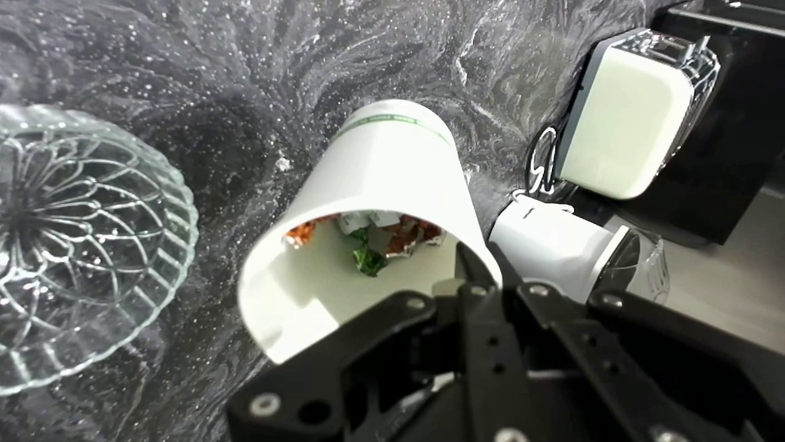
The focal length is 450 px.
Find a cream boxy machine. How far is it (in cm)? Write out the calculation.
Pixel: (635, 122)
Opposite edges: (604, 195), (667, 35)
Apparent span = sqrt((667 - 604)**2 + (195 - 35)**2) = 172 px
Actual span ~ 31.9 cm
Distance from the camera = focal length * actual span / apparent span = 450 * 31.9 / 172 = 83.5 cm
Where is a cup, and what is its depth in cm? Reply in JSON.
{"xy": [392, 171], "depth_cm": 14.7}
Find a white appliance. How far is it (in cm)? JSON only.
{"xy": [546, 246], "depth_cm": 74.1}
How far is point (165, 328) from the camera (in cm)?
32.3
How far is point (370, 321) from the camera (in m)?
0.112
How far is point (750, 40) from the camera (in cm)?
90.9
